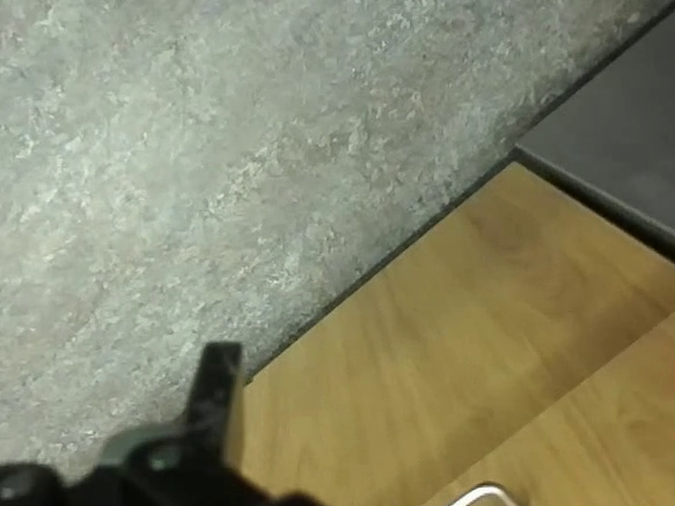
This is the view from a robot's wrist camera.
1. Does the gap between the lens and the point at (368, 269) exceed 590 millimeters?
Yes.
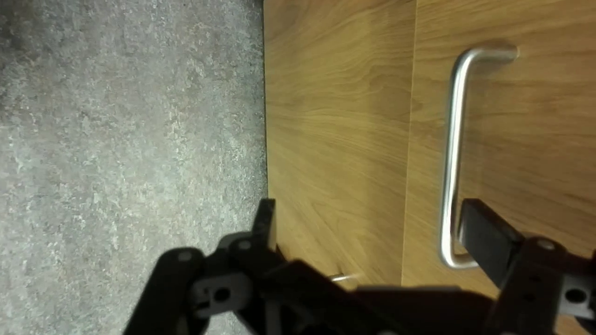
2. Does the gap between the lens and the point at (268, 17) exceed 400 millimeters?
Yes.
